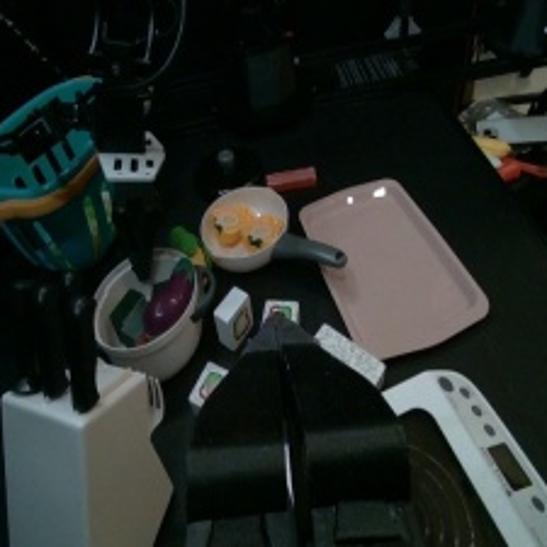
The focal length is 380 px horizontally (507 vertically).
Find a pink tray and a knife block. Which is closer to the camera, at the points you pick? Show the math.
Pink tray: pixel (407, 268), depth ≈ 42.4 cm
Knife block: pixel (66, 463), depth ≈ 22.5 cm
Comparison: 22.5 < 42.4
Closer to the camera: knife block
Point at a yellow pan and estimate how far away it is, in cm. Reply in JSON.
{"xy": [249, 217], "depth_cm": 49.8}
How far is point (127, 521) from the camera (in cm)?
25.8
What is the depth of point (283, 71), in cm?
64.3
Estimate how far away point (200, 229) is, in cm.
47.9
